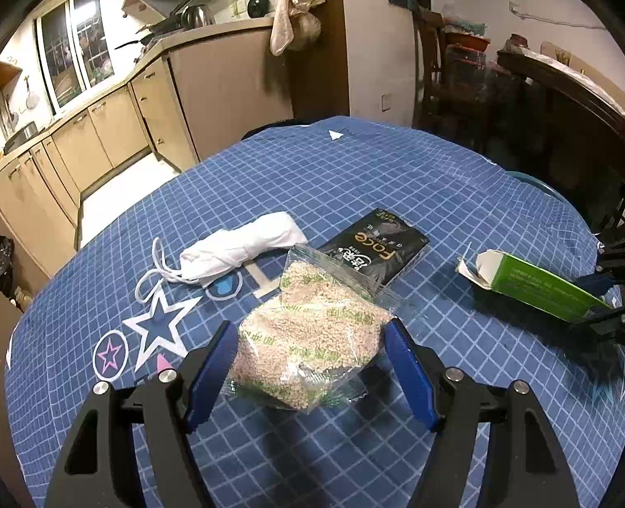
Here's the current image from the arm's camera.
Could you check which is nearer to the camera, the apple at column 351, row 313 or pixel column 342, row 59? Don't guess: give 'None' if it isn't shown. None
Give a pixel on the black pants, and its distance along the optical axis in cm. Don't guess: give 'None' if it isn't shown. None
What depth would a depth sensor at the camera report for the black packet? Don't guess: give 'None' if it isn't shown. 15.4 cm
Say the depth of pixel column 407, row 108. 124.5 cm
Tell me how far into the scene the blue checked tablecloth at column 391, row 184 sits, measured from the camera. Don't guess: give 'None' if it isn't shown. 23.1 cm
